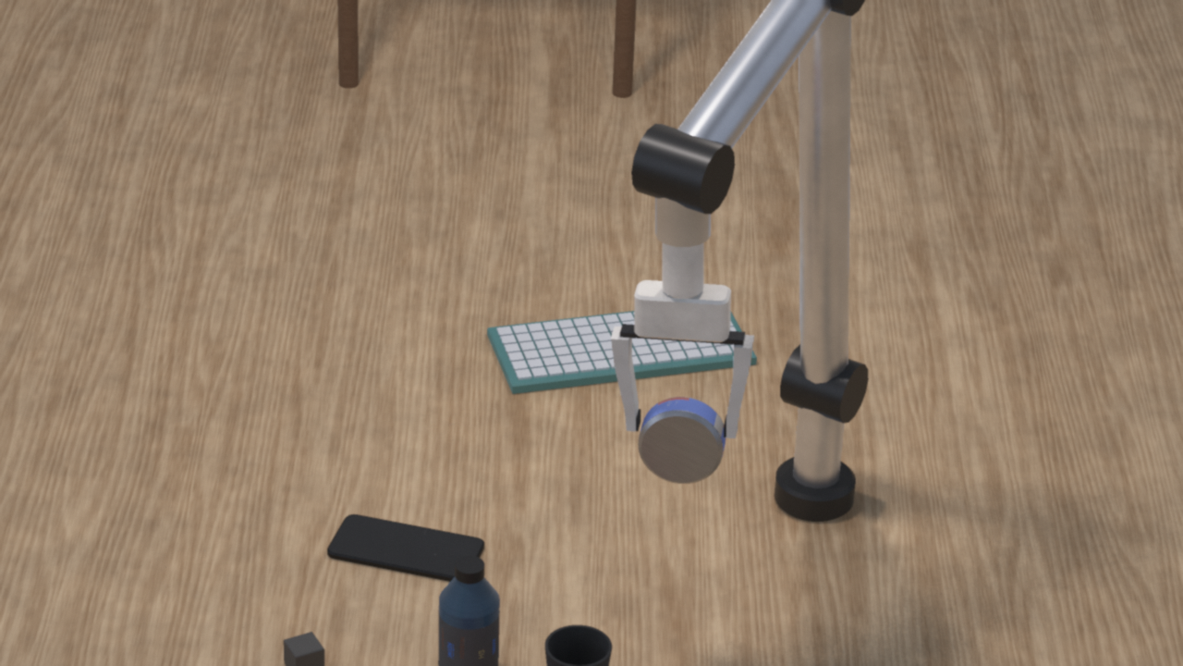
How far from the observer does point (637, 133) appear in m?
4.061

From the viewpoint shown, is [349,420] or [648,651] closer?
[648,651]

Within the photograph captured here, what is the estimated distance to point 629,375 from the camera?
2934 millimetres

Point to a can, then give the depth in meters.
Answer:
[681, 440], 2.954 meters

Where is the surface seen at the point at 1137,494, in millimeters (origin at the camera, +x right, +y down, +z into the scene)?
(619, 183, 3391)

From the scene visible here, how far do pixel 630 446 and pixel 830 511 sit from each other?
0.260 meters

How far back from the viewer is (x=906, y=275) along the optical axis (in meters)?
3.775

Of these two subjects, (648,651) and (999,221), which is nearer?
(648,651)

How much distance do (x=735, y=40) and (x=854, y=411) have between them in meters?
1.147

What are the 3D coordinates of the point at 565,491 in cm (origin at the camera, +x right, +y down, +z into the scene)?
(-3.0, 17.8, 335.9)

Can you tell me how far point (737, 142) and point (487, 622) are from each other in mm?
1211

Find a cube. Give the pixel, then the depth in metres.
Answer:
[303, 651], 3.055 metres

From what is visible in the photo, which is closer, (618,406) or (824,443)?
(824,443)

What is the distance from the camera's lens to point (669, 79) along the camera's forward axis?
4197mm

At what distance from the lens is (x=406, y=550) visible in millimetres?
3244

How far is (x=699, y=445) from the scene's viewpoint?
2.954 m

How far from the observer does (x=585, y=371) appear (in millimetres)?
3539

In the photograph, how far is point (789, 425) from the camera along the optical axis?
3.484 meters

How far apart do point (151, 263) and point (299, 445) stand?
44.4 cm
